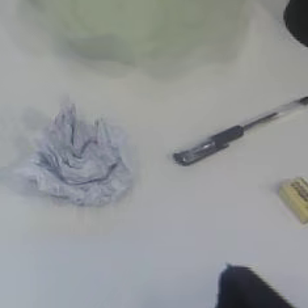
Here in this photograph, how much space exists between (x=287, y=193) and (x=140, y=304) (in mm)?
149

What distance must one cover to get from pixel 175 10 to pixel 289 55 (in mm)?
112

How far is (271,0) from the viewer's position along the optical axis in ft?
2.138

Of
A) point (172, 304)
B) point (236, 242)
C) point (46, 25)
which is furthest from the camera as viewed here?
point (46, 25)

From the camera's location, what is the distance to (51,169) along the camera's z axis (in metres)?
0.446

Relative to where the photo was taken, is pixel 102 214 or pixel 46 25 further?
pixel 46 25

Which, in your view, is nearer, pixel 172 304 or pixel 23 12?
pixel 172 304

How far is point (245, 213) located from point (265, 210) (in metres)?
0.017

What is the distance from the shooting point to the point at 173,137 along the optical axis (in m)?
0.520

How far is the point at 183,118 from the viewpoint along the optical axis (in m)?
0.533

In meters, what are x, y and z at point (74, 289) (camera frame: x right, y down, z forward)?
(-0.052, 0.089, 0.423)

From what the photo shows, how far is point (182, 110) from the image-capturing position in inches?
21.17

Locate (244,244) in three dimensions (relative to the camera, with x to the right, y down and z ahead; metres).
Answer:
(0.064, 0.065, 0.479)

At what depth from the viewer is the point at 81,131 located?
459mm

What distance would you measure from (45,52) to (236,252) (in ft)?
0.734

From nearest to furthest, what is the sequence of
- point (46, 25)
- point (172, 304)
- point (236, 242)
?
point (172, 304)
point (236, 242)
point (46, 25)

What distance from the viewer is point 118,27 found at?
0.571 m

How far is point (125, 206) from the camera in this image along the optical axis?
0.470 meters

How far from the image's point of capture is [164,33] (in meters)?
0.580

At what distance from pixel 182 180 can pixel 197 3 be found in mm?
188

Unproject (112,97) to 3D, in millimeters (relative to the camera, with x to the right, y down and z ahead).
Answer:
(-34, -46, 526)

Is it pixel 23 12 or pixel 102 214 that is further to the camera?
pixel 23 12

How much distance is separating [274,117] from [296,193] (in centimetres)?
8.0
